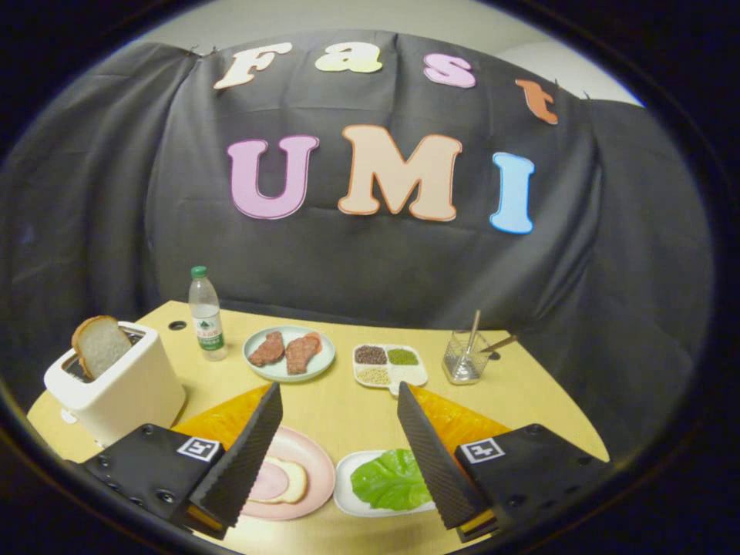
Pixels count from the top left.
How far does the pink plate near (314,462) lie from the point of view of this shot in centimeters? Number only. 24.3
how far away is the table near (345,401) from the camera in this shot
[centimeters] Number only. 41.1
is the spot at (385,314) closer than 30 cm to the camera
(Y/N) N
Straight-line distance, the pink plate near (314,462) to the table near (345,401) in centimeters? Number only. 17.2
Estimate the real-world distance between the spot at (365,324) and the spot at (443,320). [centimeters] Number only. 27.1
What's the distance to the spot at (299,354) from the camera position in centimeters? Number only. 51.1
